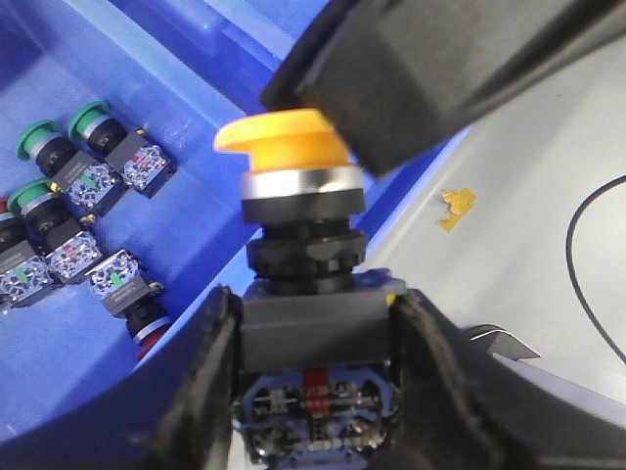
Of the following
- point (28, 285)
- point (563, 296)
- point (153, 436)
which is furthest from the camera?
point (563, 296)

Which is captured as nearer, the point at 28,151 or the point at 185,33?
the point at 185,33

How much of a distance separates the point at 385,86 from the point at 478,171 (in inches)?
50.28

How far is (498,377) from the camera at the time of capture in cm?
8.1

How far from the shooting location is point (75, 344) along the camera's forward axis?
360 millimetres

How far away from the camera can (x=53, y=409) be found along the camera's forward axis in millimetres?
348

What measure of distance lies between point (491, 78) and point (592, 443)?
0.053 m

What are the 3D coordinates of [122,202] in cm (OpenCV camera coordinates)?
(-15.3, -0.9, 38.6)

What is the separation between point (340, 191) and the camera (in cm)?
11.2

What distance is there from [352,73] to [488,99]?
0.022 meters

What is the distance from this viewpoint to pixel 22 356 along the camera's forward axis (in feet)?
1.164

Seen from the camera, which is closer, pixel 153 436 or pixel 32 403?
pixel 153 436

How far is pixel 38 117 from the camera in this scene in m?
0.395

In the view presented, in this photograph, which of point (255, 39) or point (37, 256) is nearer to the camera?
point (255, 39)

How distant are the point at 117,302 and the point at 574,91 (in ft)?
4.590

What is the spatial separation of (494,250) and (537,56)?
1214 millimetres

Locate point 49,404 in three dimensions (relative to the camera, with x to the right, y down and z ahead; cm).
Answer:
(-19.1, 13.8, 34.8)

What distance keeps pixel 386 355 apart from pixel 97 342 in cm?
31.4

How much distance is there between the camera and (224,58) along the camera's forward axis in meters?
0.313

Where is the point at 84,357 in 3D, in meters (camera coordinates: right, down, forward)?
(-0.170, 0.107, 0.358)

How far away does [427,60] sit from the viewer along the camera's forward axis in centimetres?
7.4

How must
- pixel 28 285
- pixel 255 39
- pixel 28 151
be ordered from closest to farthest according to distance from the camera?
pixel 255 39
pixel 28 285
pixel 28 151

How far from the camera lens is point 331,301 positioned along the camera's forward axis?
0.357 ft
